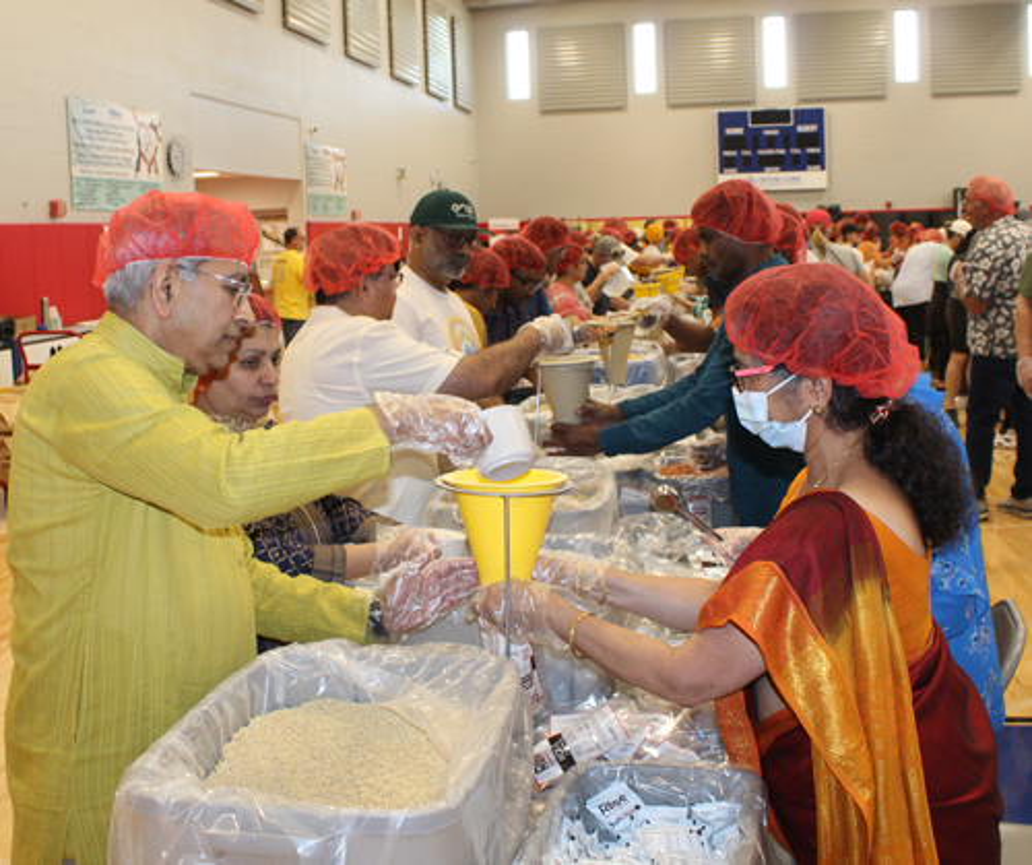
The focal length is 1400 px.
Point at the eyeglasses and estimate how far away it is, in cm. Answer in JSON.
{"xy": [223, 283], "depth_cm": 232.1}
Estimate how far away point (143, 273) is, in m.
2.279
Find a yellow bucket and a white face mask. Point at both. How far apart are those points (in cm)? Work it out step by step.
Yellow bucket: at (494, 519), depth ~ 239.2 cm
White face mask: at (764, 424), depth ~ 255.3 cm
Difference across the image ~ 51.7 cm
Depth difference = 255.3 - 239.2 = 16.1 cm
Distance = sqrt(difference across the image**2 + depth difference**2) = sqrt(51.7**2 + 16.1**2) = 54.1 cm
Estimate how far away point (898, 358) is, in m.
2.397
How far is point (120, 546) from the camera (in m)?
2.244
